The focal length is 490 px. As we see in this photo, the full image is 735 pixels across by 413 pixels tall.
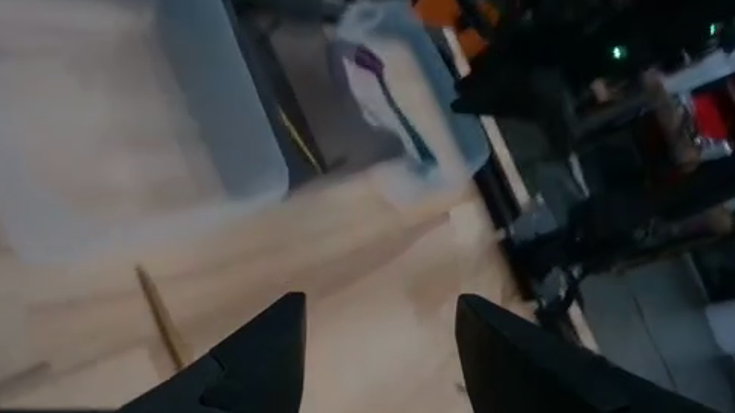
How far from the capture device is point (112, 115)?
313mm

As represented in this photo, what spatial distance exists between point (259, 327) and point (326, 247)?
341 millimetres

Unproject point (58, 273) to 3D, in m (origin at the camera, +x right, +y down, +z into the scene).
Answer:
(-0.166, 0.036, 0.251)

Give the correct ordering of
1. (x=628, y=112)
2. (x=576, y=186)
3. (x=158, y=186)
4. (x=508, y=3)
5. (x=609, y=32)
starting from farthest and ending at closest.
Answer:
(x=576, y=186) → (x=508, y=3) → (x=628, y=112) → (x=609, y=32) → (x=158, y=186)

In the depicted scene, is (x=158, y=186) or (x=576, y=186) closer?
(x=158, y=186)

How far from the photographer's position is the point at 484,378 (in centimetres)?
8.9

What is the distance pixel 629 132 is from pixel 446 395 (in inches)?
117.14

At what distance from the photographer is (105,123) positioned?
307 millimetres

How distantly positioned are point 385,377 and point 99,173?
276mm

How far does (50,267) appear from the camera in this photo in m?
0.25

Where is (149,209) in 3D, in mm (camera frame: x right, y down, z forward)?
(-140, 2, 307)

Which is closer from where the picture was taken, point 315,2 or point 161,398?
point 161,398

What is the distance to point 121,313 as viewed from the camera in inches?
10.59

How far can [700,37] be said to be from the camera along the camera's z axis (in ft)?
1.21

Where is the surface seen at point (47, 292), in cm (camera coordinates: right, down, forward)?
(-16.7, 4.5, 24.4)

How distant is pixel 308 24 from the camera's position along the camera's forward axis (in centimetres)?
48.4

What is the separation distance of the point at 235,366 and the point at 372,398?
355 millimetres

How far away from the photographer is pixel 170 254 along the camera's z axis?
30.6 centimetres

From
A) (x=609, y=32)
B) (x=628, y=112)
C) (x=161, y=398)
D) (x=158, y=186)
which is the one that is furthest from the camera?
(x=628, y=112)

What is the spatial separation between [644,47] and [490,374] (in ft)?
1.24

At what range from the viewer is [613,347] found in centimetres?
328.9

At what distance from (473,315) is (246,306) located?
26.9 cm

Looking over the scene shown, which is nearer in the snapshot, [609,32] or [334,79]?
[609,32]
